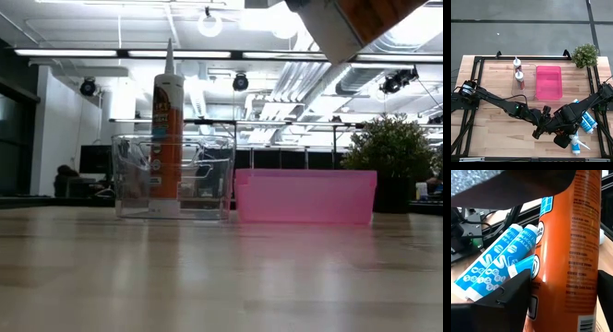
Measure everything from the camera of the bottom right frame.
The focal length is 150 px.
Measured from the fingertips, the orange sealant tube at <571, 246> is 3 centimetres away.
